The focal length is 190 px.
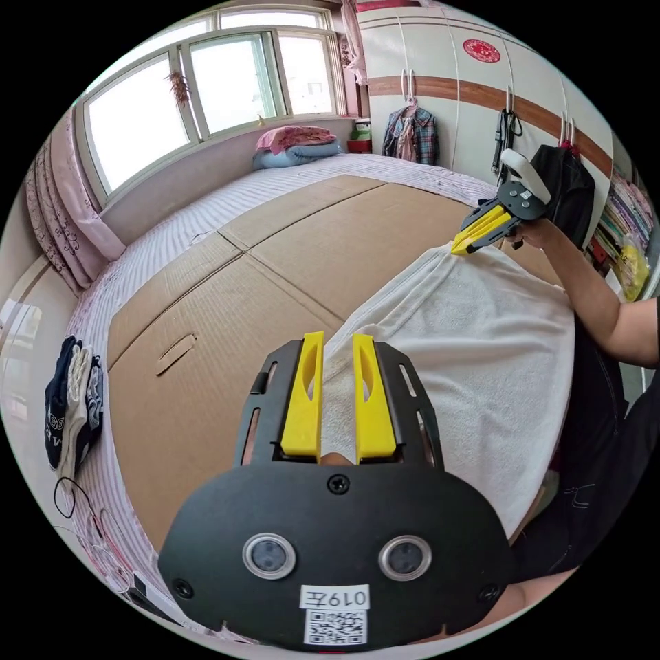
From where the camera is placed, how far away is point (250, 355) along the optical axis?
0.386m

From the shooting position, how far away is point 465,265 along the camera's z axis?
1.492ft

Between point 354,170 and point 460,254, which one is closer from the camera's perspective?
point 460,254

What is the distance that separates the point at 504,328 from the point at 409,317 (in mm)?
246

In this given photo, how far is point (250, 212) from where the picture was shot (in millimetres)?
839

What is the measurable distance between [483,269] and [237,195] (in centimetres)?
173.1

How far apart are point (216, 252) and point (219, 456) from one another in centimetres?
72.2

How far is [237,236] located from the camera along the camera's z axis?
27.78 inches

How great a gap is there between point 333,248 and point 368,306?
0.276 m

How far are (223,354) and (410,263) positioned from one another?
530 millimetres

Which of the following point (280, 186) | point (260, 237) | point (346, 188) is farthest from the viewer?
point (280, 186)

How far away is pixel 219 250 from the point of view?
66.4 cm

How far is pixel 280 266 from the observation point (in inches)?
21.42

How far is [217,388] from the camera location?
1.141 feet

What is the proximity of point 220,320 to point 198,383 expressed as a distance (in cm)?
17.6

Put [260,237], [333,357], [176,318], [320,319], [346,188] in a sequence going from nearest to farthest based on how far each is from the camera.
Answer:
[333,357] < [320,319] < [176,318] < [260,237] < [346,188]

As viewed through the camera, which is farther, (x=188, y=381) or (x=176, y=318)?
(x=176, y=318)

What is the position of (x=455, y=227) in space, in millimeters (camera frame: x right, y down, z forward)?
(489, -429, 608)

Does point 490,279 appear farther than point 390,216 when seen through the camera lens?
No

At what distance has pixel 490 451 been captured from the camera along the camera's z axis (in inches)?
8.71

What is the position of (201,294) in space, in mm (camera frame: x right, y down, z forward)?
(-421, -129, 526)

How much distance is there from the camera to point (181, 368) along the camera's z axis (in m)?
0.382

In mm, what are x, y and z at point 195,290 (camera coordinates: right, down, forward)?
(-461, -150, 544)
